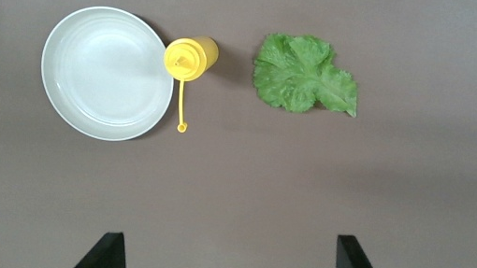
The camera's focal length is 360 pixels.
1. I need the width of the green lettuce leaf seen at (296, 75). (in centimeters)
14.3
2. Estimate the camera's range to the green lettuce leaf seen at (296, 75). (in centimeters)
52.6
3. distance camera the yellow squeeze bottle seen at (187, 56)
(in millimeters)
388
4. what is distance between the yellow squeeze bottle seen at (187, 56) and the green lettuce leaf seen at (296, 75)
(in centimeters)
19.0
